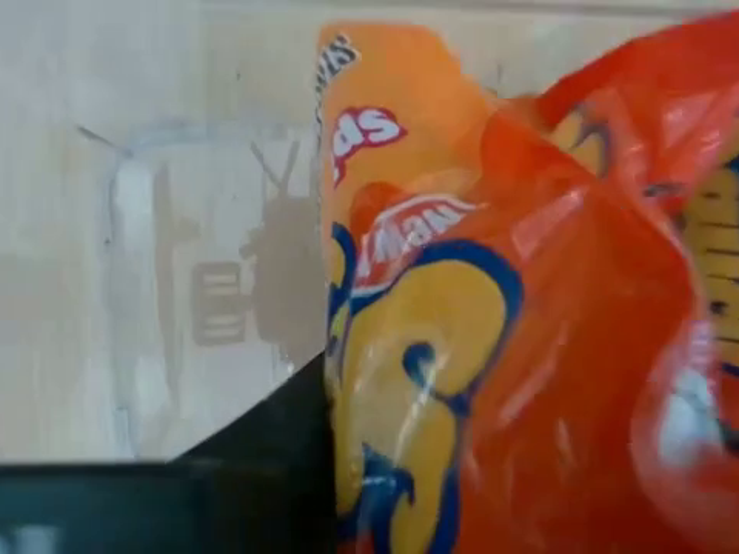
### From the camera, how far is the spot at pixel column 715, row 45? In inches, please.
4.2 inches

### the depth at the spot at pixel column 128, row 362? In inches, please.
7.0 inches

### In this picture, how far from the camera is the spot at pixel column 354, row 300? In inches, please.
2.9 inches

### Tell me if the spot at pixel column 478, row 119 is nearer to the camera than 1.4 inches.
no

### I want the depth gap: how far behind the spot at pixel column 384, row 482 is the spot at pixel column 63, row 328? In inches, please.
4.4 inches

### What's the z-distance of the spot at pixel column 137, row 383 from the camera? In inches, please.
7.0 inches

